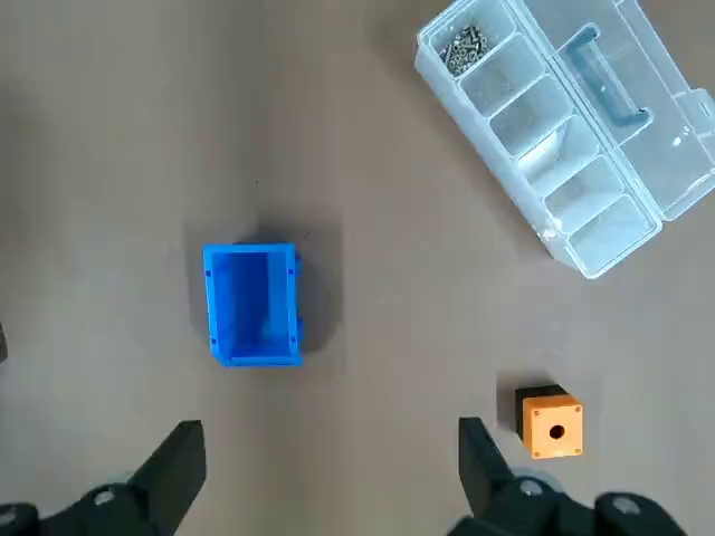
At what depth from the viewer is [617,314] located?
632mm

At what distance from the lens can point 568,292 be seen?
625mm

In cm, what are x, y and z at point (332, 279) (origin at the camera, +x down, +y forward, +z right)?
(1.4, 61.9, -3.8)

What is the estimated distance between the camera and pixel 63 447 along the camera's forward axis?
66.6 cm

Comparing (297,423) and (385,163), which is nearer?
(385,163)

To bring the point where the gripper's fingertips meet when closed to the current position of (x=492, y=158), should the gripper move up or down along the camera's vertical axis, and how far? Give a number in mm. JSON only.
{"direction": "up", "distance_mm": 197}

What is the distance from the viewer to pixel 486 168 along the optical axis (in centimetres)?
59.1

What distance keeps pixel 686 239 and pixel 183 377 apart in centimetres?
76.0

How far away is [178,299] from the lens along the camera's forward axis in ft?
2.046

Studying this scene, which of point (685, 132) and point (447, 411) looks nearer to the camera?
point (685, 132)

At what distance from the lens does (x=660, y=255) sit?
616 mm

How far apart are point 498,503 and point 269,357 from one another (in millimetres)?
528

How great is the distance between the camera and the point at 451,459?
2.207 feet

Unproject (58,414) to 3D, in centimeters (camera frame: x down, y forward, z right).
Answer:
(22.2, 65.6, -45.9)

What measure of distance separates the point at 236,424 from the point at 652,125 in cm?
69.6

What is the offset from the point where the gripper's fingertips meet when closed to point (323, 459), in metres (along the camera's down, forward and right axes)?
(0.241, 0.516, -0.047)

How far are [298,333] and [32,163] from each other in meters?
0.432

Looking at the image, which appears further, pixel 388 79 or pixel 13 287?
pixel 13 287

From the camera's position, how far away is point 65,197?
1.951ft

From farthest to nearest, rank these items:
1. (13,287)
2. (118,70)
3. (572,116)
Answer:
1. (13,287)
2. (118,70)
3. (572,116)

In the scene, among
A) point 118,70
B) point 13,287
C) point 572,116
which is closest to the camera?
point 572,116

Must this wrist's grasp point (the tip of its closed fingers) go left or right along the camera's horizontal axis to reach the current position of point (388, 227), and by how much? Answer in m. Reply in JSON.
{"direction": "right", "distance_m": 0.049}

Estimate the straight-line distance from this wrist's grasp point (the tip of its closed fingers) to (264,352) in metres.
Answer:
0.471

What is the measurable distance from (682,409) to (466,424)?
70.7cm

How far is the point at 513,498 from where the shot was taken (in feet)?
0.304

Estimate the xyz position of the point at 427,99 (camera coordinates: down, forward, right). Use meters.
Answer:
(-0.226, 0.573, 0.091)

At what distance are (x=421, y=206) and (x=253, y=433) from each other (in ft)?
1.402
